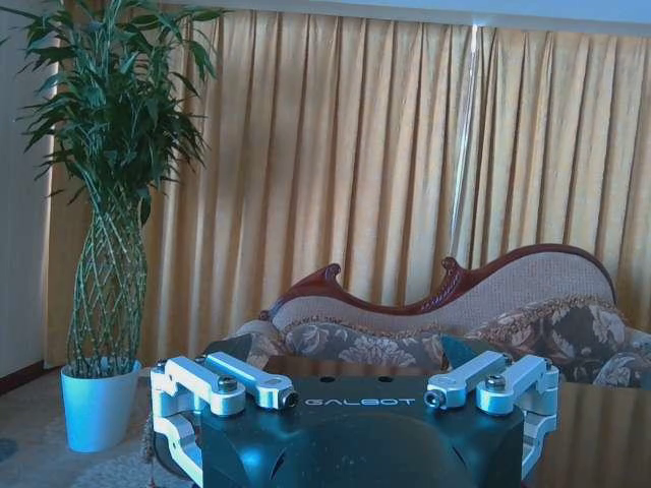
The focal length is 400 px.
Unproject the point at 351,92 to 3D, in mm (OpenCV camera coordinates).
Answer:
(149, -960, 2437)

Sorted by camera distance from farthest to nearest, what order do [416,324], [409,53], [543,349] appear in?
1. [409,53]
2. [416,324]
3. [543,349]

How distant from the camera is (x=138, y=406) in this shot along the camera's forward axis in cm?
217.8

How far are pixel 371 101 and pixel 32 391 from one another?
261.1cm

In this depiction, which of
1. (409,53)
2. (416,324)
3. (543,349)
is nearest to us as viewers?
(543,349)

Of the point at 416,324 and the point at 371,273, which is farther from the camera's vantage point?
the point at 371,273

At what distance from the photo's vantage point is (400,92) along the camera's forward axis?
2.432 metres

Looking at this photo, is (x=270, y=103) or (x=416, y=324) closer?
(x=416, y=324)

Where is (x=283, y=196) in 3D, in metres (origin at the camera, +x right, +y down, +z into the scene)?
(-0.270, -0.326, 2.487)

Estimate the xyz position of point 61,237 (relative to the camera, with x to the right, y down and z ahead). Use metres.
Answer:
(-1.659, -0.075, 2.487)

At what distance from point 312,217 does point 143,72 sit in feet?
3.881

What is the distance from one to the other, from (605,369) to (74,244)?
287.3 centimetres

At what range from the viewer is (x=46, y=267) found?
2482mm

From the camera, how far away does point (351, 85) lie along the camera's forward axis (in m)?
2.436

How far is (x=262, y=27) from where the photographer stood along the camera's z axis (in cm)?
243.1

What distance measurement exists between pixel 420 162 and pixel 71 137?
1.817 meters

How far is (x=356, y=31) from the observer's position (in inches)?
95.29

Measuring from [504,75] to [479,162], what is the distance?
54.9cm

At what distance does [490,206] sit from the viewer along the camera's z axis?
247.2cm

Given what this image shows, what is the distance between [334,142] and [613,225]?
70.84 inches

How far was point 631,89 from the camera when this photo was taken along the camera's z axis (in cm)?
242.2

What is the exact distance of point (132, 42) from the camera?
6.071 feet

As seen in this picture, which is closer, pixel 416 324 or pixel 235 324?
pixel 416 324
